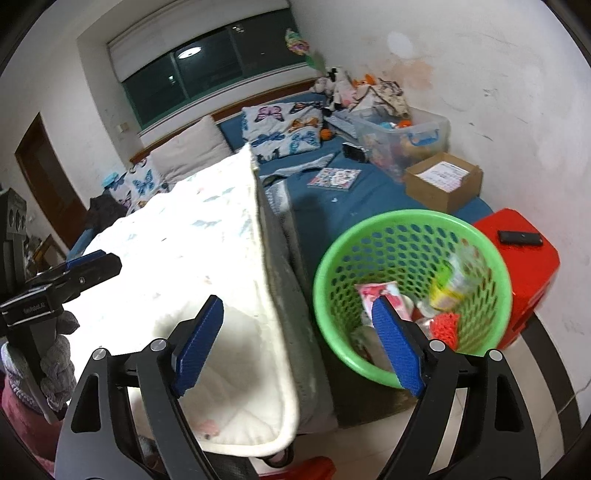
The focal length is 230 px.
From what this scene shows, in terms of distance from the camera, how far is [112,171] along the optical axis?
5.206 feet

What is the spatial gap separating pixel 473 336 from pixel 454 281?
99 mm

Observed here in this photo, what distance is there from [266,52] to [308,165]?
5.723 feet

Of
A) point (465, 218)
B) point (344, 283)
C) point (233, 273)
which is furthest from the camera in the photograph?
point (465, 218)

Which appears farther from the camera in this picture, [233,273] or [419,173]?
[419,173]

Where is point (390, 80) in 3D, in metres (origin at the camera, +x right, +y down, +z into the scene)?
(0.502, -0.848, 0.932)

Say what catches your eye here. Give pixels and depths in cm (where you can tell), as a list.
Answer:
- green perforated basket (387, 229): 35.5 cm
- booklet (334, 178): 101.8 cm
- pink wrapper (380, 292)
- cardboard box (443, 181): 69.9 cm
- black remote (520, 237)
- yellow-green drink bottle (454, 284): 30.0 cm

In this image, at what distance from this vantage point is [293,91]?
1.729 metres

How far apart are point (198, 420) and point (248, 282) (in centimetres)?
18.0

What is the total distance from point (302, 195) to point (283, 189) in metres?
0.135

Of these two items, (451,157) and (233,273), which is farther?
(451,157)

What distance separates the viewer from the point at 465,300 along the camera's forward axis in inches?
11.77

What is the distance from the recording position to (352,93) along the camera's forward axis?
1.236m

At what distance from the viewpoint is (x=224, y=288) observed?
0.931 ft

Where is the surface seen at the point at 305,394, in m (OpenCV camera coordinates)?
(0.008, 0.159, 0.193)

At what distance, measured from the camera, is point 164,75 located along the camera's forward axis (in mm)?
1714

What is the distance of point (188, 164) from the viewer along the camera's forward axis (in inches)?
59.67

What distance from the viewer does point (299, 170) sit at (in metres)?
1.181
